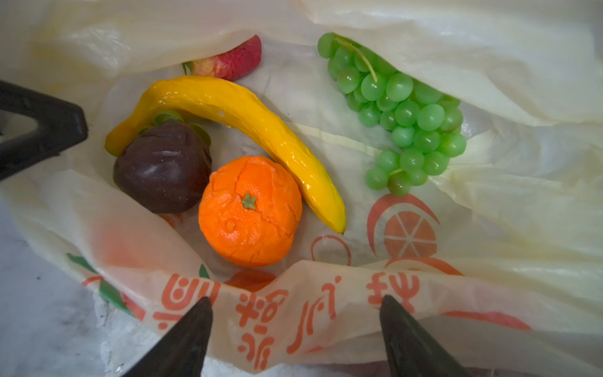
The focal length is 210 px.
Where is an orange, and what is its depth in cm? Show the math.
Pixel: (250, 207)
Opposite edges: (202, 195), (297, 226)
Size in the image = sqrt((297 - 202)^2 + (226 - 195)^2) = 100 px
Real size ≈ 6.0 cm
Distance from the camera = focal length * real size / size in the image = 210 * 6.0 / 100 = 12.6 cm
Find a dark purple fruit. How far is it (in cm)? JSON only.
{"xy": [162, 169], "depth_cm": 13.2}
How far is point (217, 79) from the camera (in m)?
0.169
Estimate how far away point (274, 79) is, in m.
0.213
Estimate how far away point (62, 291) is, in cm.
14.8
